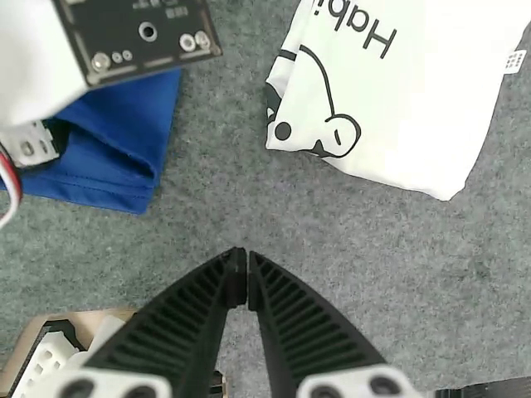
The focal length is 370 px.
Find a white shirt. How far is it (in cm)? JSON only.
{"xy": [415, 91], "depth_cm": 23.8}
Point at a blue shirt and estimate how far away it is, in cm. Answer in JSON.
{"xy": [115, 157], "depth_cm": 21.7}
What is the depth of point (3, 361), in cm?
24.3
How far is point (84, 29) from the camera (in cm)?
9.2
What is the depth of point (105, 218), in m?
0.24
